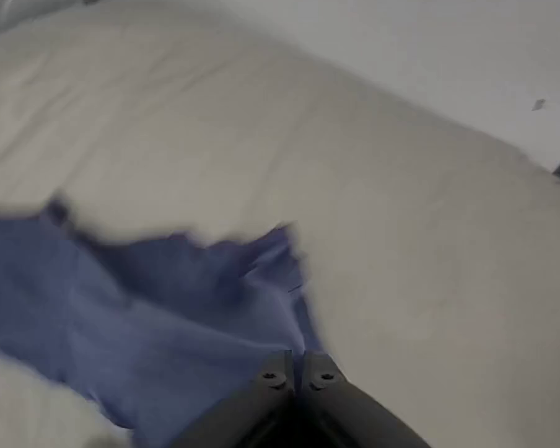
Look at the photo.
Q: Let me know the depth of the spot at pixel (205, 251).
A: 37.1 centimetres.
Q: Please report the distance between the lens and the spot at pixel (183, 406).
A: Roughly 25.4 centimetres.
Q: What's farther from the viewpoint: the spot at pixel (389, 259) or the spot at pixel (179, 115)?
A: The spot at pixel (179, 115) sits farther back.
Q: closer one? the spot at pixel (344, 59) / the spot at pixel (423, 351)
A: That would be the spot at pixel (423, 351).
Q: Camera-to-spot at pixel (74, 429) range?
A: It's 22.3 centimetres away.
